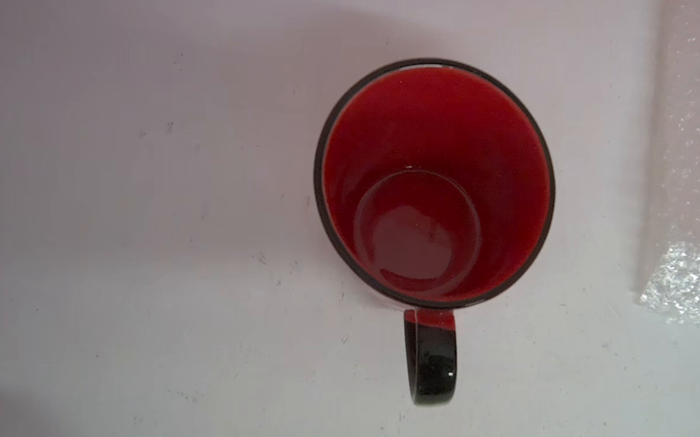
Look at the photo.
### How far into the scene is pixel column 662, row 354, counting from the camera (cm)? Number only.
19.2

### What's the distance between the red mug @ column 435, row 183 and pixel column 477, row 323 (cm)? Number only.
7.8

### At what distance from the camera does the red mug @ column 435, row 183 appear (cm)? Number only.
22.3

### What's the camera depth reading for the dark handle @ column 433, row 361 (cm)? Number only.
13.2

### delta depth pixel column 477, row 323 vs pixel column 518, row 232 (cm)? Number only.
5.0

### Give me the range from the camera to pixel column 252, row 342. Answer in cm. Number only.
21.1

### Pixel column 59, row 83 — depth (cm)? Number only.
25.3

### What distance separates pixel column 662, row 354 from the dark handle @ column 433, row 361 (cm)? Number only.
16.6

